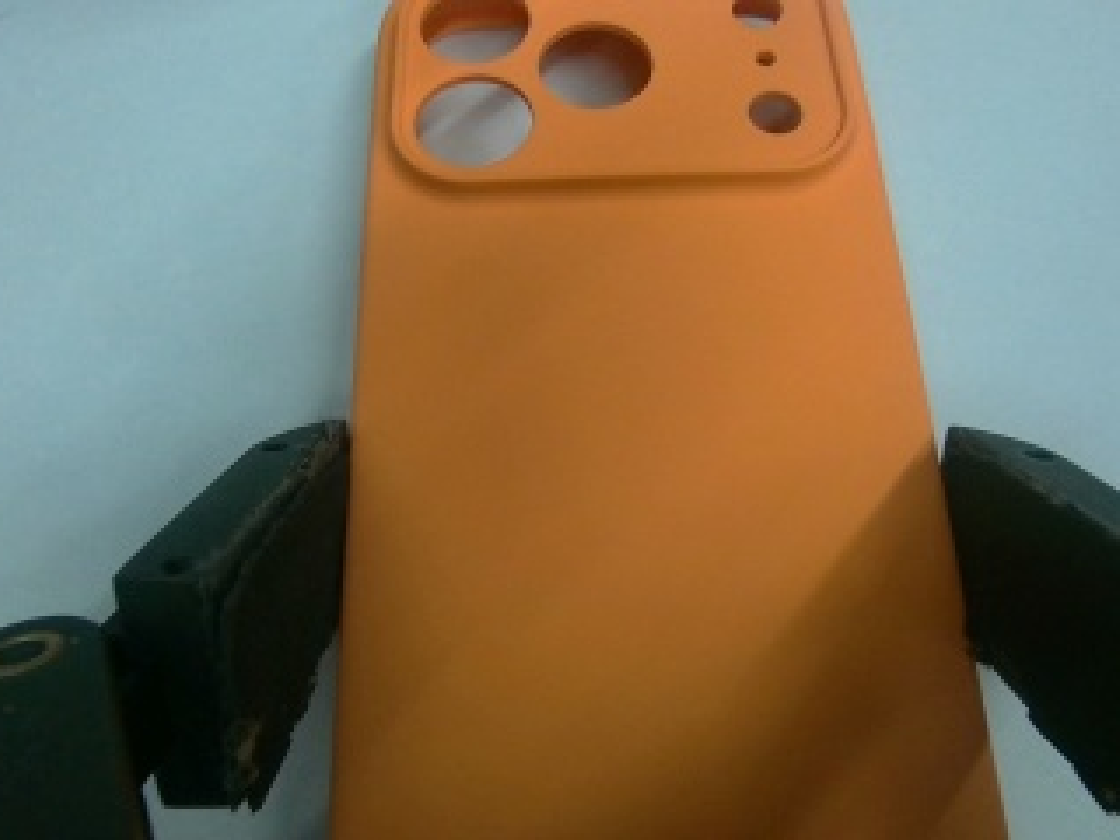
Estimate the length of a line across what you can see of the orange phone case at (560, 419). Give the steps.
Physical size ≈ 6.4 cm
Opposite edges: (355, 419), (929, 419)
Size in the image = 929 - 355 = 574 px
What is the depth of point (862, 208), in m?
0.093
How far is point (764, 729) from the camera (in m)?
0.074
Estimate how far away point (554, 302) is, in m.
0.088
